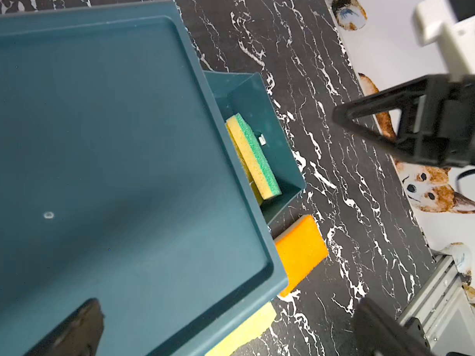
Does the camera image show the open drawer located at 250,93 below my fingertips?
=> No.
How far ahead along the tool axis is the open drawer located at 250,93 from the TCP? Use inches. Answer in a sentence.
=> To be level with the open drawer located at 250,93, the gripper must still advance 13.6 in.
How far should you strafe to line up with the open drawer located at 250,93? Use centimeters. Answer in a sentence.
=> Seen from the wrist camera, the open drawer located at 250,93 is offset from the fingertips by 3.0 cm to the right.
